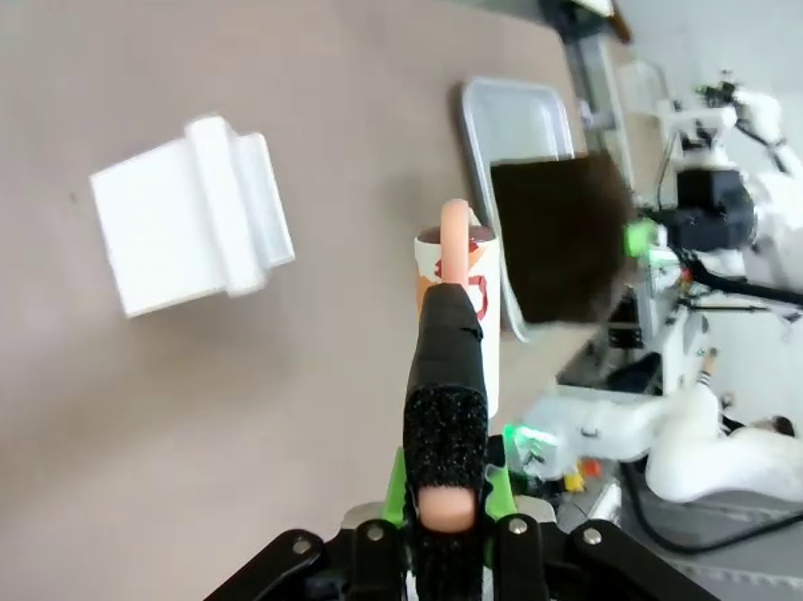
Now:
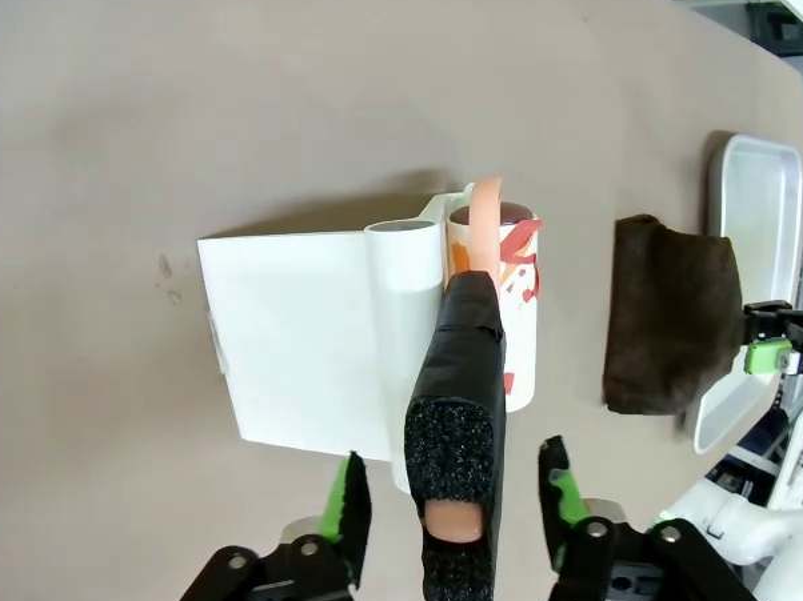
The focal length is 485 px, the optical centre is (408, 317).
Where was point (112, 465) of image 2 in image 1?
[34, 348]
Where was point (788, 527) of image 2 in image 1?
[660, 407]
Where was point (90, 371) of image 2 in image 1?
[18, 272]
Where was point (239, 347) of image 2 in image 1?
[115, 240]
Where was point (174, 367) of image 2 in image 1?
[73, 264]
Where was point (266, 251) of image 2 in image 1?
[127, 168]
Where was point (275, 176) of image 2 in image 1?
[128, 136]
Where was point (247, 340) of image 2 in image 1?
[120, 232]
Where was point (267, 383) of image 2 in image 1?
[135, 259]
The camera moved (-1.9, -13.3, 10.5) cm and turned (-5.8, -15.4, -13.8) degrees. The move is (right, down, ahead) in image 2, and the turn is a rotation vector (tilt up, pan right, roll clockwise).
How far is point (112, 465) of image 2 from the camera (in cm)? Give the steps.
In image 1: (34, 348)
Lens distortion: too large to triangulate
Estimated depth ≈ 20.2 cm
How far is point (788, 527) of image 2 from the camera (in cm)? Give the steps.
In image 1: (660, 407)
Lens distortion: too large to triangulate
Estimated depth ≈ 59.2 cm
